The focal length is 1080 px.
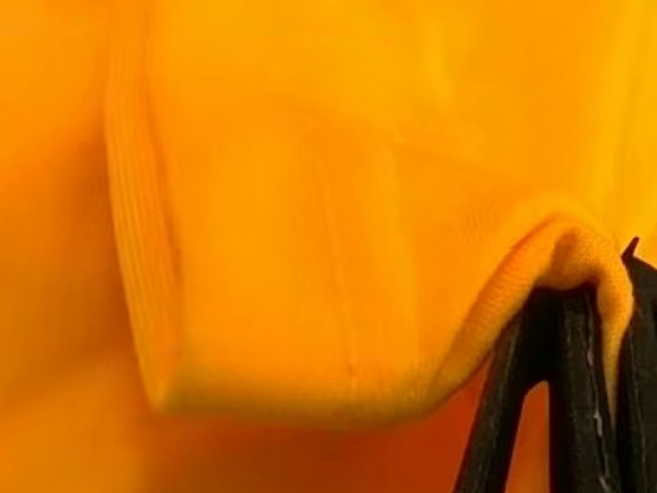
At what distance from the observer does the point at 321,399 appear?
136 millimetres

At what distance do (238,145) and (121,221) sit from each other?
0.018 m

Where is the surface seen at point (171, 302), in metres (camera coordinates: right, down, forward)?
(-0.019, 0.007, 0.140)

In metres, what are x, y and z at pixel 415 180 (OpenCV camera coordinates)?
(0.012, -0.009, 0.145)

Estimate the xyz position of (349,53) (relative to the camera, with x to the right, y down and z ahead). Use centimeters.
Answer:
(0.4, -2.7, 15.7)

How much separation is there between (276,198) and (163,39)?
2.7cm

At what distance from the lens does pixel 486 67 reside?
169mm

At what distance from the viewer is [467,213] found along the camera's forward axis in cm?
13.9

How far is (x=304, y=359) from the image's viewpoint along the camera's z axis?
136mm

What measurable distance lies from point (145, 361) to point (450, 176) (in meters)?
0.046

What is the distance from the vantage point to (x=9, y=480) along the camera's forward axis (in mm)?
148

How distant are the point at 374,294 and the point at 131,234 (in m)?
0.032

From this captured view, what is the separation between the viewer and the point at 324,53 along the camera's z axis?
6.11 inches

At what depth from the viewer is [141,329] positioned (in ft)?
0.466

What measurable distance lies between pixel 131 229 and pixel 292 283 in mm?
22

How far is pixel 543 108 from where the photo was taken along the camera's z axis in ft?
0.550

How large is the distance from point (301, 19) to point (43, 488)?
2.86 inches

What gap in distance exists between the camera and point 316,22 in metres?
0.157
